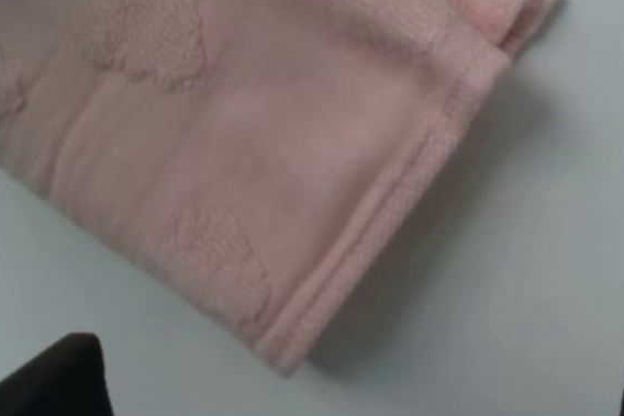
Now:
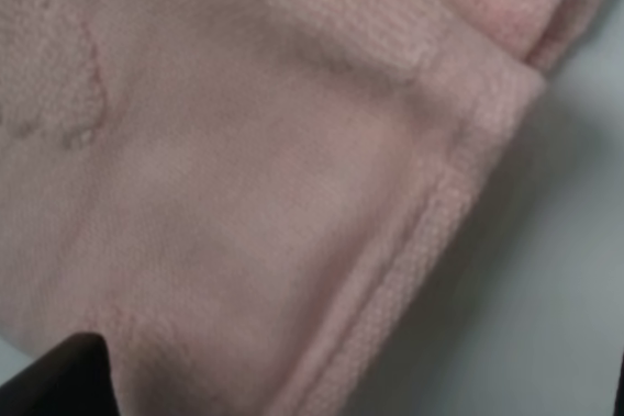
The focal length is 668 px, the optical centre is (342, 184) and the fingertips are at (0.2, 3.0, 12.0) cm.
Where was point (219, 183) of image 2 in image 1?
[281, 121]
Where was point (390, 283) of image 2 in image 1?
[398, 195]
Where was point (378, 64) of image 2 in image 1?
[405, 40]
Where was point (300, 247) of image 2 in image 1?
[337, 167]
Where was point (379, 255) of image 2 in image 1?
[392, 174]
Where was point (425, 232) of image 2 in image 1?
[425, 160]
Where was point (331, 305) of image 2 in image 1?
[355, 209]
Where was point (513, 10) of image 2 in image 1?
[490, 14]
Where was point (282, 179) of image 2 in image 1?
[328, 119]
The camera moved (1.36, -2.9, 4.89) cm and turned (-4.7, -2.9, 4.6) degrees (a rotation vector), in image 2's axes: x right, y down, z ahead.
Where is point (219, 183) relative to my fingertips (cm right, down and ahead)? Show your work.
Match in image 1: (281, 121)
Lens distortion: small
Corrected for the turn = (281, 121) rotated by (4.7, 2.9, -4.6) degrees = (307, 69)
Disparity in y = 69 - 183 = -114 px
Pixels from centre = 69 - 184 = -115 px
Depth = (focal length · move down - pixels from centre · move ahead) / disparity = (668 · (-2.9) - (-115) · 4.89) / (-114) = (-1937.2 - (-562.35)) / (-114) = -1374.85 / (-114) = 12.1 cm
Right of the camera = (x - centre x) · depth / focal length = (219 - 342) · 12.1 / 668 = -2.2 cm
Down from the camera = (y - centre y) · depth / focal length = (183 - 184) · 12.1 / 668 = 0.0 cm
Offset = (right, down, depth) - fingertips = (-2.2, 0.0, 12.1) - (0.2, 3.0, 12.0) = (-2.4, -3.0, 0.1) cm
Would closing now pinch that exact spot? no
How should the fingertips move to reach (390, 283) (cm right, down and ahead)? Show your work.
Match in image 1: (398, 195)
Lens distortion: small
Corrected for the turn = (398, 195) rotated by (4.7, 2.9, -4.6) degrees = (431, 134)
Disparity in y = 134 - 283 = -149 px
Pixels from centre = 134 - 184 = -50 px
Depth = (focal length · move down - pixels from centre · move ahead) / disparity = (668 · (-2.9) - (-50) · 4.89) / (-149) = (-1937.2 - (-244.5)) / (-149) = -1692.7 / (-149) = 11.4 cm
Right of the camera = (x - centre x) · depth / focal length = (390 - 342) · 11.4 / 668 = 0.8 cm
Down from the camera = (y - centre y) · depth / focal length = (283 - 184) · 11.4 / 668 = 1.7 cm
Offset = (right, down, depth) - fingertips = (0.8, 1.7, 11.4) - (0.2, 3.0, 12.0) = (0.6, -1.3, -0.6) cm
Would closing now pinch that exact spot? maybe
